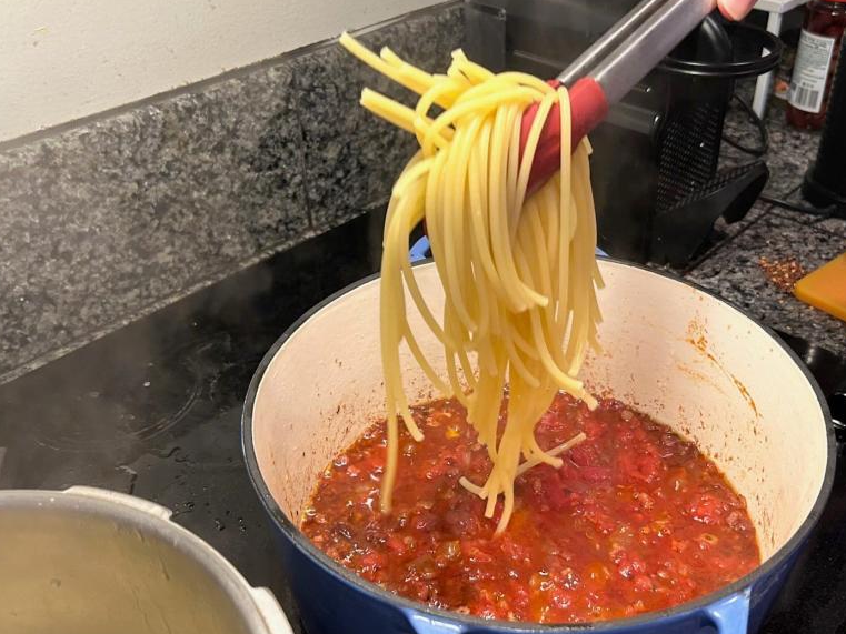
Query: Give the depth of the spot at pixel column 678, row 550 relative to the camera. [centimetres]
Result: 81.1
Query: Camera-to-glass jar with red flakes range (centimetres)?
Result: 115.0
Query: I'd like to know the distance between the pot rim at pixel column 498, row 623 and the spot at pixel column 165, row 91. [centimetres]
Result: 47.2
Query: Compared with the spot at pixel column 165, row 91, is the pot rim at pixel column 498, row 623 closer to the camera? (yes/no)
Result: Yes.
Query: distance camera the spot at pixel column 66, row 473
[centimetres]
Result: 83.0
